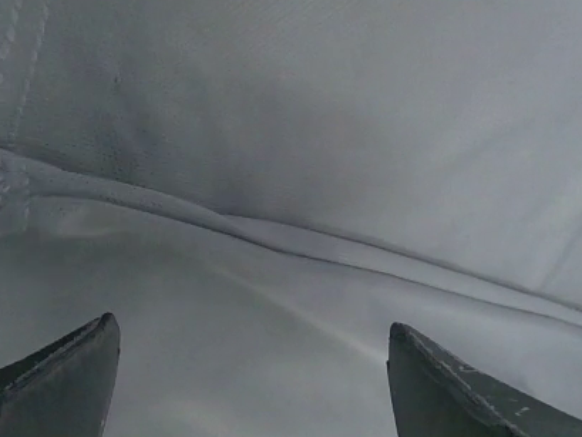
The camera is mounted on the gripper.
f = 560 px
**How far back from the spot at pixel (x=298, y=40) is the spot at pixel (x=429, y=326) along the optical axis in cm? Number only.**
8.7

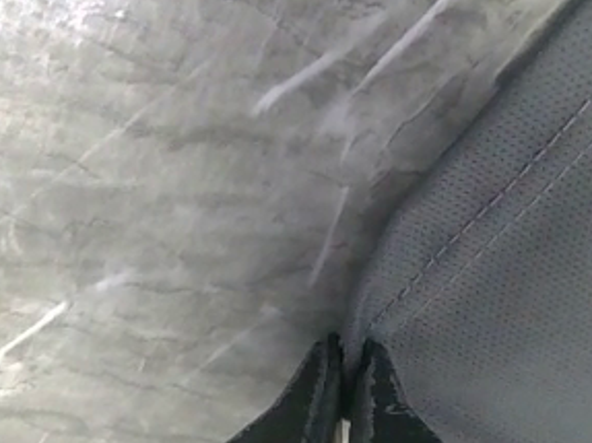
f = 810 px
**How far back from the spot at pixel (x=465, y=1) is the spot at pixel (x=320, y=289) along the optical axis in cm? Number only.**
2.7

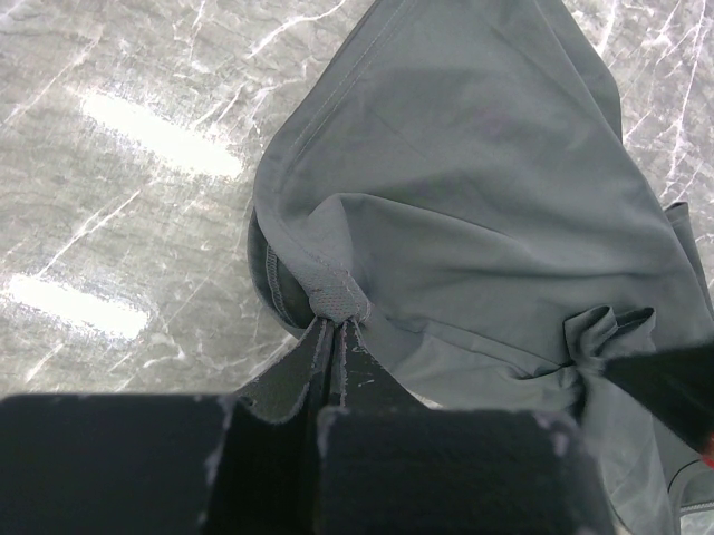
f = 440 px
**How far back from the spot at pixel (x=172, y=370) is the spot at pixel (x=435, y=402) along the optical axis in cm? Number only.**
6.7

